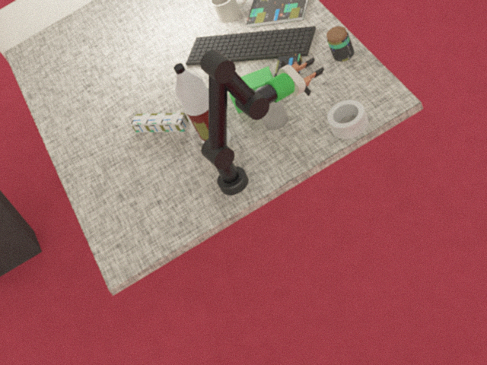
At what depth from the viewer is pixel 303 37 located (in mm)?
3039

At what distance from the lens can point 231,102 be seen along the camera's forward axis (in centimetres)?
298.3

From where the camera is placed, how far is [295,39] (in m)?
3.048

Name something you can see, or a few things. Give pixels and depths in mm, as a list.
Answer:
- keyboard [254,45]: 3101 mm
- bottle [194,99]: 2714 mm

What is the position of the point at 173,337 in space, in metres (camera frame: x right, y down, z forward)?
(-0.243, 0.534, 3.277)

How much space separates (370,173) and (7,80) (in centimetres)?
206.2

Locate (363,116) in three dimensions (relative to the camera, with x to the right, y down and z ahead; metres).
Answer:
(0.339, -0.186, 2.682)

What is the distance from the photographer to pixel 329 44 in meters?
2.889

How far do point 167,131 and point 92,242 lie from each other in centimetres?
44.4

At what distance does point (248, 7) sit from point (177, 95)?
27.17 inches

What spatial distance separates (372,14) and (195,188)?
158.2cm

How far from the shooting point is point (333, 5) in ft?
13.606

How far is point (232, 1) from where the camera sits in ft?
10.540

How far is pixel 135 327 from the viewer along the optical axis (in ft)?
11.031

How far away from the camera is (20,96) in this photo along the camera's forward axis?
177.79 inches

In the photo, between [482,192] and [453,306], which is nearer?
[453,306]

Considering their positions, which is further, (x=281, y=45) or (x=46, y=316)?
(x=46, y=316)

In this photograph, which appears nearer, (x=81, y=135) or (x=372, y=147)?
(x=81, y=135)
